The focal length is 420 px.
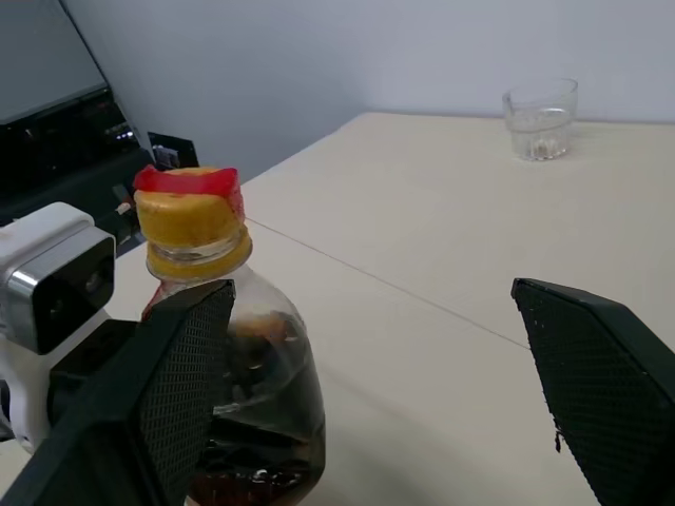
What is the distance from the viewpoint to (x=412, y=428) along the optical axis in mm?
290

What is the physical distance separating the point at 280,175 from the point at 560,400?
2.388 ft

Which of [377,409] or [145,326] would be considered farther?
[377,409]

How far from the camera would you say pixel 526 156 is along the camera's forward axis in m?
0.547

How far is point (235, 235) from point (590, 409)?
99 millimetres

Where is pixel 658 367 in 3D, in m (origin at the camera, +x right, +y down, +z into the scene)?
(0.049, 0.017, 0.062)

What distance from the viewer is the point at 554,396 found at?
8.6cm

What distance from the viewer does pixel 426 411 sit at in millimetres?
298

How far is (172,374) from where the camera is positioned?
6.8cm

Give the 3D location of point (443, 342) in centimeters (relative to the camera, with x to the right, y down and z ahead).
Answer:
(9.3, 7.2, 34.4)

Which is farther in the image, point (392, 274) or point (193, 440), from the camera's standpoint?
point (392, 274)

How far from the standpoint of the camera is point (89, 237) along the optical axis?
0.161 meters

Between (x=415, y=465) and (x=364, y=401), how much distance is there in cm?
6.3

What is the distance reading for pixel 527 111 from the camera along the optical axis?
0.526 metres

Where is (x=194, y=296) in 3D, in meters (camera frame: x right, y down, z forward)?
(-0.028, 0.009, 0.086)

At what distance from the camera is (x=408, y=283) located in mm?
418

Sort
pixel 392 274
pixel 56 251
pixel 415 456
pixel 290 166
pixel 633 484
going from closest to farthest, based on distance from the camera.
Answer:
pixel 633 484
pixel 56 251
pixel 415 456
pixel 392 274
pixel 290 166

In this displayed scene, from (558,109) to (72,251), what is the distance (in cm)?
54.6

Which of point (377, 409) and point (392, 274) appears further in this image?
point (392, 274)

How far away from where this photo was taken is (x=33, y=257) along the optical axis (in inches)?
5.75

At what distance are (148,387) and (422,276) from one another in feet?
1.243

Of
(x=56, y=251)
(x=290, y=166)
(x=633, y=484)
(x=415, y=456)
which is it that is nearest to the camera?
(x=633, y=484)
